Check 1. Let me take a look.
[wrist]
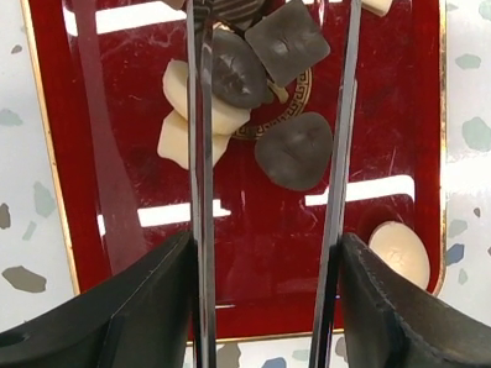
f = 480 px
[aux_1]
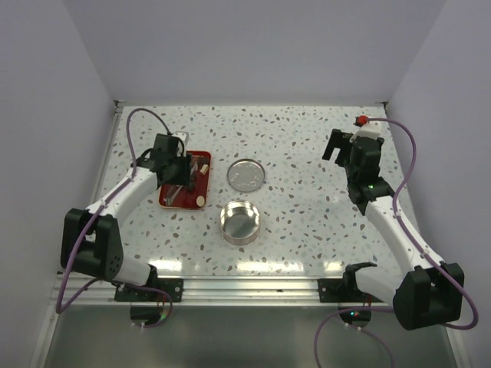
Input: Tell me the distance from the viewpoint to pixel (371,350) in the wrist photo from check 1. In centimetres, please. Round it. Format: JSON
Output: {"answer_cm": 9}
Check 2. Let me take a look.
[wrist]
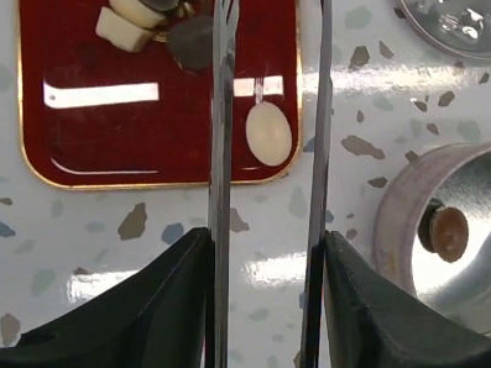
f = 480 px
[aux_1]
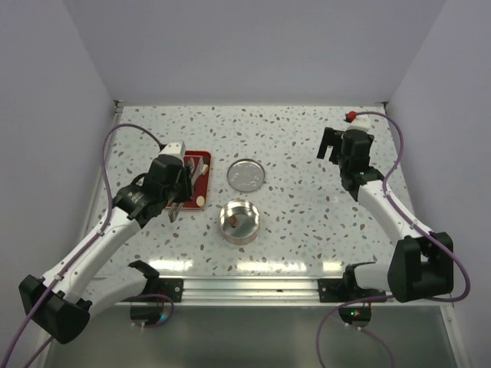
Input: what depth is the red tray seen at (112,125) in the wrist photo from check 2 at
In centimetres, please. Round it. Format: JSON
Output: {"answer_cm": 31}
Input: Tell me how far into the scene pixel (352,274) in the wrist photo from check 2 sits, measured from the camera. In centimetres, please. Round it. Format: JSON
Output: {"answer_cm": 10}
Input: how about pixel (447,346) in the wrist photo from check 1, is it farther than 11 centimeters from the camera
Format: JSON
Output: {"answer": false}
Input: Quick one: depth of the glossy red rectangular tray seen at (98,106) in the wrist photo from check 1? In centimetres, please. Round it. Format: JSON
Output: {"answer_cm": 22}
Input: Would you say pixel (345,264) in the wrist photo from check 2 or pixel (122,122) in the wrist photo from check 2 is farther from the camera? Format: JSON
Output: {"answer": "pixel (122,122) in the wrist photo from check 2"}
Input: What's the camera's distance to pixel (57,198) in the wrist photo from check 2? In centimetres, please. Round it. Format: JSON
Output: {"answer_cm": 32}
